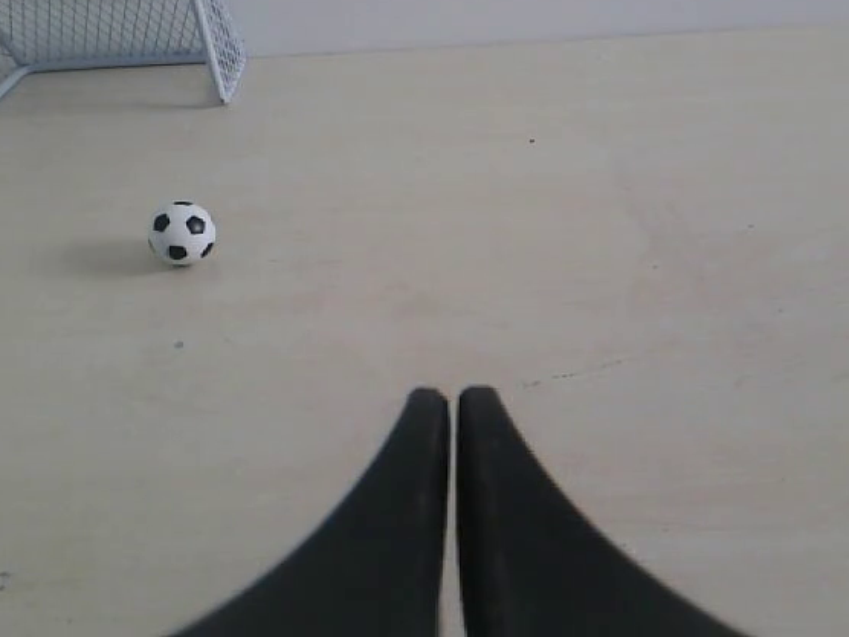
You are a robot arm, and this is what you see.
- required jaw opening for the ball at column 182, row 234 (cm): 3.4
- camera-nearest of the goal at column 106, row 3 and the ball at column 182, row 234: ball
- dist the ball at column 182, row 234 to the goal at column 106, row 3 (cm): 31.7
